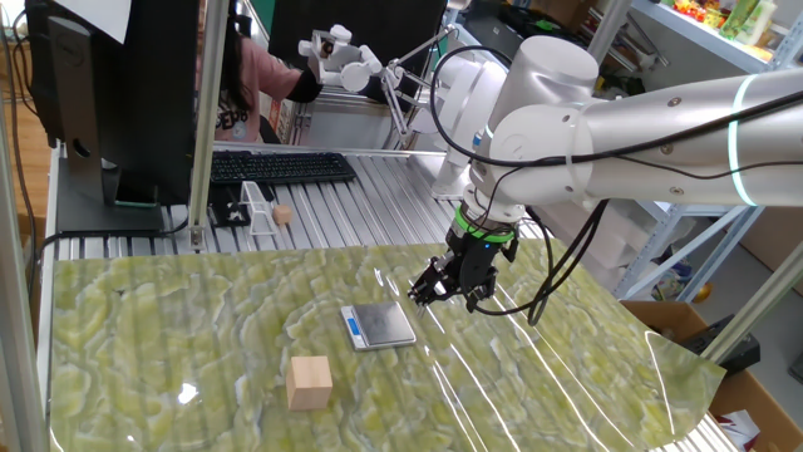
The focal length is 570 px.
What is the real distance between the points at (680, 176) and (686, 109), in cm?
5.1
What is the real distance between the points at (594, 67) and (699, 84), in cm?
20.3
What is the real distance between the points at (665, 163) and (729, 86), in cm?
7.0
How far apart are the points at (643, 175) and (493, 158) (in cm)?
15.7
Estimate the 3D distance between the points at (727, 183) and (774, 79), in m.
0.08
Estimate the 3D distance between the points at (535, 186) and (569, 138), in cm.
5.8
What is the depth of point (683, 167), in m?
0.44
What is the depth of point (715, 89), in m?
0.43
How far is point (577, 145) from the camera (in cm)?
50.4
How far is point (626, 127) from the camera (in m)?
0.47
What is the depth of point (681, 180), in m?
0.44
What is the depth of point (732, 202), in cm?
43.9
